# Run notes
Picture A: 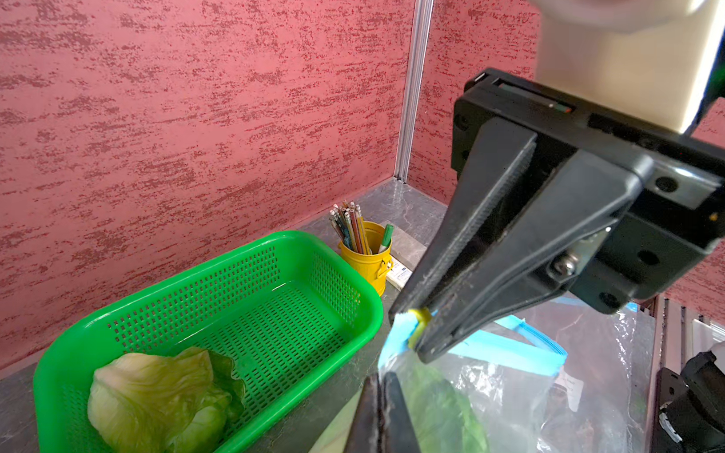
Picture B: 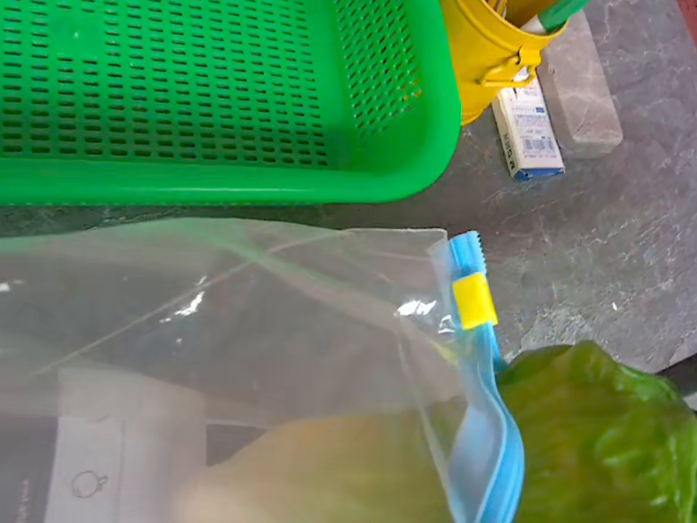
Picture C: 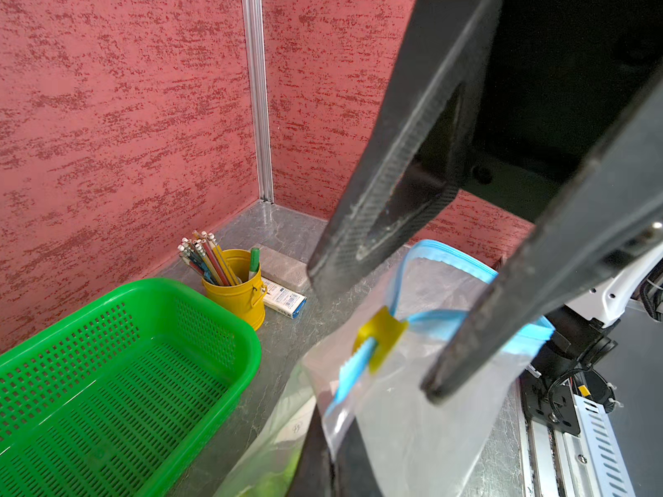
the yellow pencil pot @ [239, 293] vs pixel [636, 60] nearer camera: pixel [636, 60]
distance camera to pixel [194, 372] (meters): 0.435
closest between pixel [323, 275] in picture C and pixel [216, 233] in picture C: pixel [323, 275] in picture C
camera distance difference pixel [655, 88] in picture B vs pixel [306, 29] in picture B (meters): 0.143
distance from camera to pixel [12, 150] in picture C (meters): 0.375
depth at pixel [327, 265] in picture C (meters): 0.065
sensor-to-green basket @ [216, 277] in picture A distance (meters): 0.505
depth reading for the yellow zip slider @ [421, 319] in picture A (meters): 0.102
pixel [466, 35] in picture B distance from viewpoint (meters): 0.380
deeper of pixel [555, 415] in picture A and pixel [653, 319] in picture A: pixel [653, 319] in picture A
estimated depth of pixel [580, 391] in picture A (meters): 0.466
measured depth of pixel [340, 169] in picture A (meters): 0.807
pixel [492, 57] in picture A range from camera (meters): 0.694
